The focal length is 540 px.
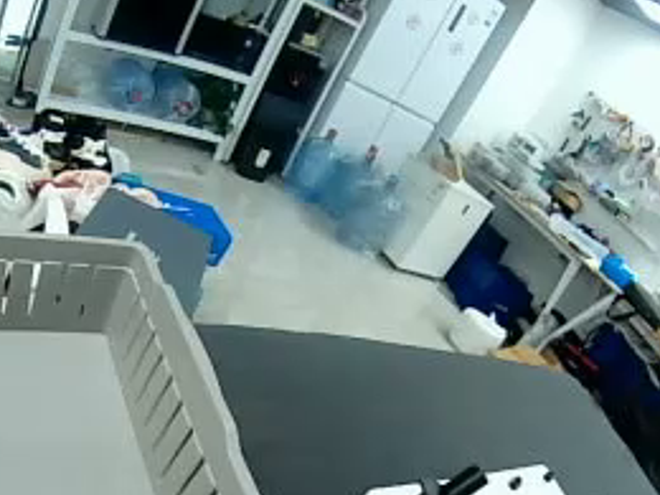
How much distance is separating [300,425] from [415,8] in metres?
3.344

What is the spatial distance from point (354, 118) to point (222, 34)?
99.0 centimetres

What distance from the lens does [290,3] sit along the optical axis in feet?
9.757

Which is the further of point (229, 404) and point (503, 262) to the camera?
point (503, 262)

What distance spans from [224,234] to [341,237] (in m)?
1.738

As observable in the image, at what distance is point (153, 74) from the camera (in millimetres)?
2998

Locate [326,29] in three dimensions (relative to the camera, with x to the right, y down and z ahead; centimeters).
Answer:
(2.7, -146.6, 335.9)

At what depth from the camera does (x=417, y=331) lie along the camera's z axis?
8.571 feet

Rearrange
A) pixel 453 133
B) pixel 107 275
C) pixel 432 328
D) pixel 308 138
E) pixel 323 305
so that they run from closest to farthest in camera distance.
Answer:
pixel 107 275 < pixel 323 305 < pixel 432 328 < pixel 308 138 < pixel 453 133

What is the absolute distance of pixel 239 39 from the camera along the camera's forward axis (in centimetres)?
306.2

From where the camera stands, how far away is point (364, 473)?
39.9 cm

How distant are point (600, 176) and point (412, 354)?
3.376m

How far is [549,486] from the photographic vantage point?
0.518 meters

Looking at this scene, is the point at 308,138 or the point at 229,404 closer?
the point at 229,404

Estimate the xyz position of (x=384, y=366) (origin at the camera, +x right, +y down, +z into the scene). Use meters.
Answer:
(0.059, 0.125, 0.561)

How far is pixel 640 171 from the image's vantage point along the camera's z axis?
3.169m

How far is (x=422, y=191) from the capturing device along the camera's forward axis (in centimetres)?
303.0

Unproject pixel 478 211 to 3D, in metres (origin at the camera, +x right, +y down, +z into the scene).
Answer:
(0.875, -0.247, 3.120)

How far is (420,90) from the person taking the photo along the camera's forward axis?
3.585 metres

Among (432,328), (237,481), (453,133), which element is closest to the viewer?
(237,481)

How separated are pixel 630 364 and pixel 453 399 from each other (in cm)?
233.4

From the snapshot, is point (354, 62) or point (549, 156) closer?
point (354, 62)

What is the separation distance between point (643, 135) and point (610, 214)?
0.636m
